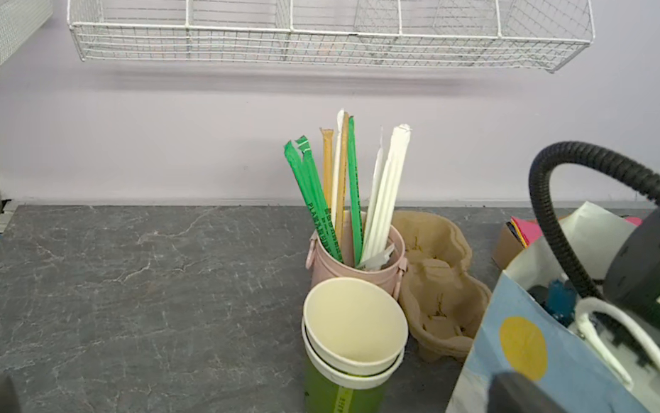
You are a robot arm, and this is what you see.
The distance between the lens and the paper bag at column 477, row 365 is 32.8 cm.
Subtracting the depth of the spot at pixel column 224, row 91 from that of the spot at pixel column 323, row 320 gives -20.6 cm.
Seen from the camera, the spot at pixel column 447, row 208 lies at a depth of 82.0 cm.
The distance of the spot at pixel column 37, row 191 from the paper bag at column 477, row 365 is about 66.8 cm.
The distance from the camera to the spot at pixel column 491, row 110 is 79.0 cm.
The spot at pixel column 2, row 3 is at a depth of 37.4 cm.
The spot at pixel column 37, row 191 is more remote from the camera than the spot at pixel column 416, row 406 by 15.3 cm.
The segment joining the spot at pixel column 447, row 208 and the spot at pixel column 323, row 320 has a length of 41.0 cm.
